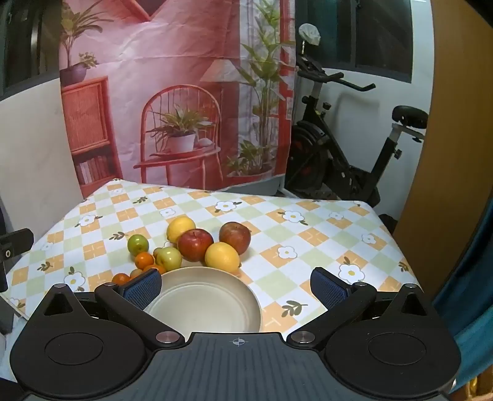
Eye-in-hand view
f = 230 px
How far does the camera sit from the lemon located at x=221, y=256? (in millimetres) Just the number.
384
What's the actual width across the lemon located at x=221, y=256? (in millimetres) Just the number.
60
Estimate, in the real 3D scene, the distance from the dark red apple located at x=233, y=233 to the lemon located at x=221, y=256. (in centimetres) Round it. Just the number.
6
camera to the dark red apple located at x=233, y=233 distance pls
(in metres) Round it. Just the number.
0.42
